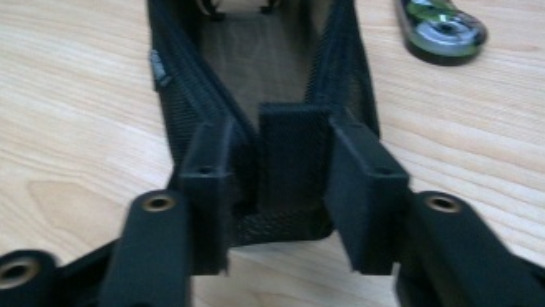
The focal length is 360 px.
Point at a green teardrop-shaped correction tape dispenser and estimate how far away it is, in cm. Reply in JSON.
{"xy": [444, 34], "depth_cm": 23.2}
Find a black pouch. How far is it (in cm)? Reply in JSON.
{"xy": [259, 62], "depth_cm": 24.0}
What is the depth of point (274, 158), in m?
0.09
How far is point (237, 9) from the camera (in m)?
0.28
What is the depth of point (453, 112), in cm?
20.4
